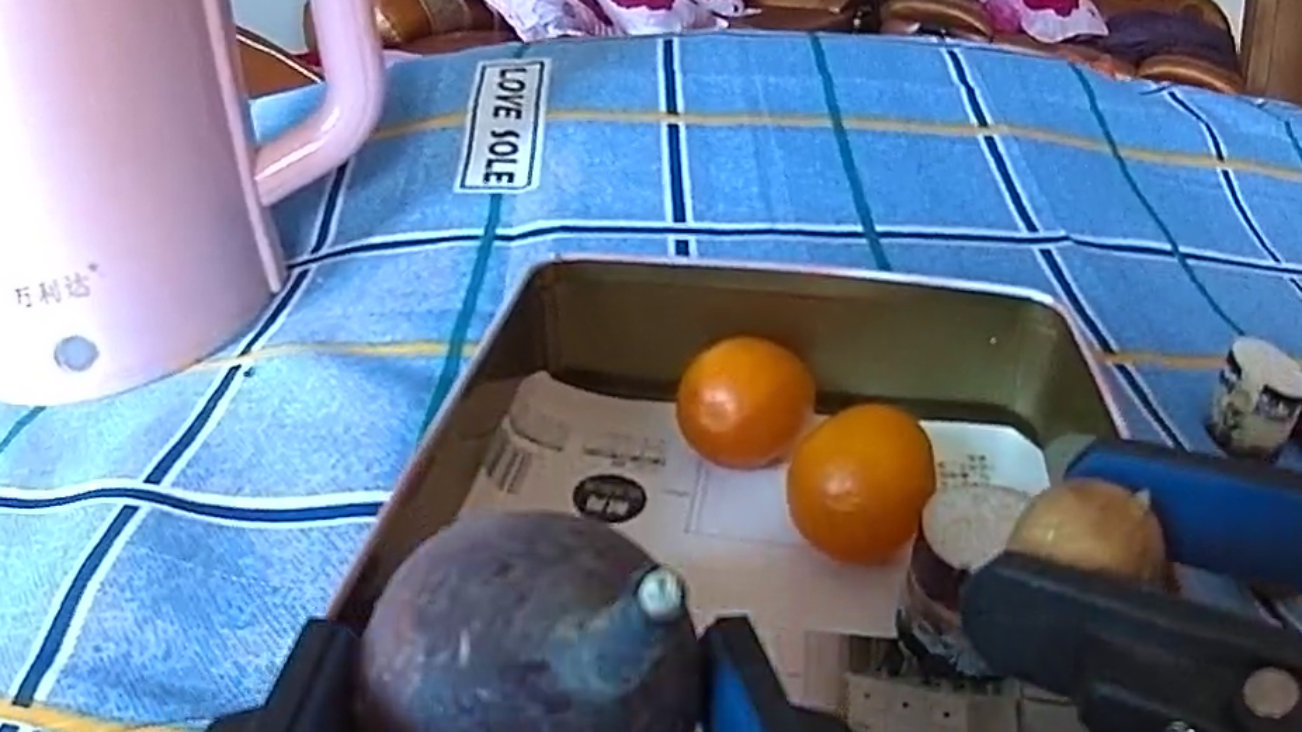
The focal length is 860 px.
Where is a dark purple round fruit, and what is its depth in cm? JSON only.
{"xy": [531, 693], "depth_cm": 9.6}
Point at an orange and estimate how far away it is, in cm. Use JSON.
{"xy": [858, 484], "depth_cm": 17.7}
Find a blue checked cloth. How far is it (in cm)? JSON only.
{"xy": [101, 579], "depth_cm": 19.6}
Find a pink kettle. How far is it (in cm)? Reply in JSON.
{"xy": [94, 173], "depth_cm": 25.2}
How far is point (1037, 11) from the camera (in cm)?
257.9
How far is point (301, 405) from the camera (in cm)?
26.1
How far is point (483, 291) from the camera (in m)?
0.312
